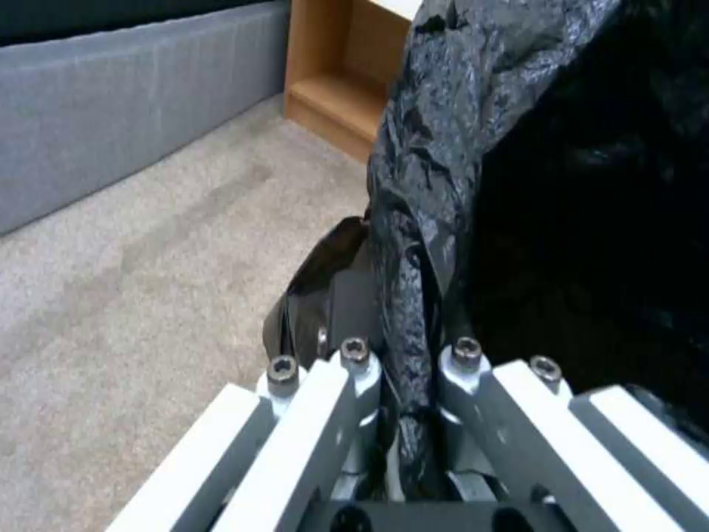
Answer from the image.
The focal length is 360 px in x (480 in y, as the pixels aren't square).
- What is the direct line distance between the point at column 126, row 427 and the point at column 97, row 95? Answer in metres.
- About 0.405 metres, straight-line.
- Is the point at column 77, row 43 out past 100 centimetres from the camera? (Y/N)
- N
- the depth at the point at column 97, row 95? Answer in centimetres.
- Around 57.0 centimetres.
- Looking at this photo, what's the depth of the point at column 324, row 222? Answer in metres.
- Roughly 0.732 metres.
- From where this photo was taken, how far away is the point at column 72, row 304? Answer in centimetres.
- The point at column 72, row 304 sits about 48.6 centimetres away.
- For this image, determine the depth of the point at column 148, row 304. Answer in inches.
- It's about 20.3 inches away.
